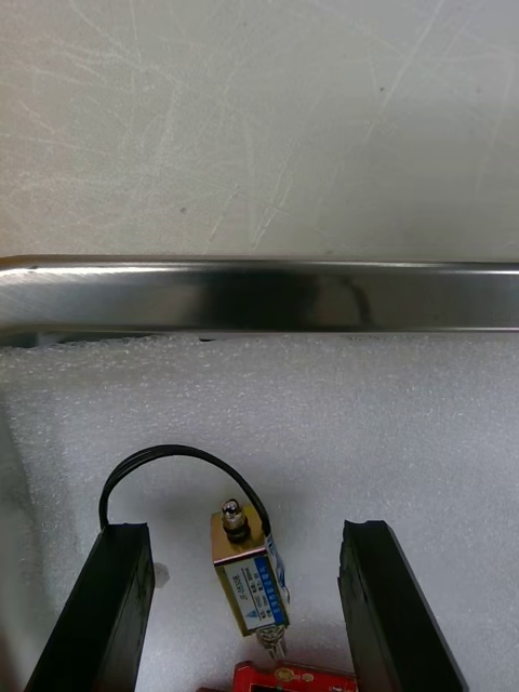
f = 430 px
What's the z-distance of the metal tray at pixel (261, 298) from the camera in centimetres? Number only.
7.4

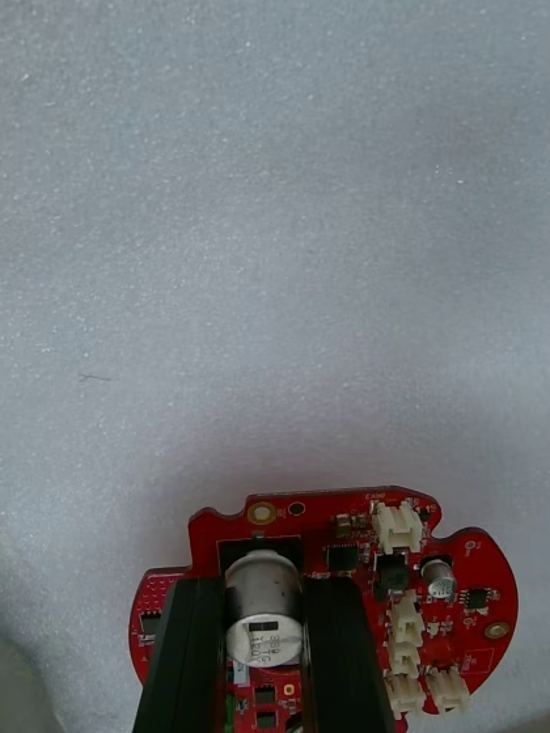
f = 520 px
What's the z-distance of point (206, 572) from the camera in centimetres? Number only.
11.9

